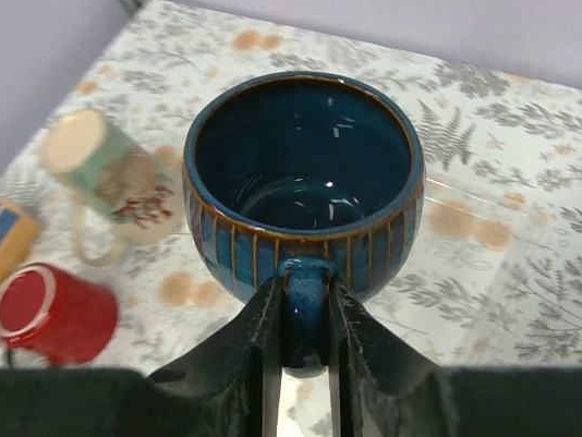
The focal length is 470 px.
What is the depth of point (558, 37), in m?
0.43
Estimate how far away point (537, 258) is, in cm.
40.1
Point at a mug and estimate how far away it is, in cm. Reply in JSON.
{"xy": [304, 169], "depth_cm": 20.1}
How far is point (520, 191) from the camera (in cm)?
43.2
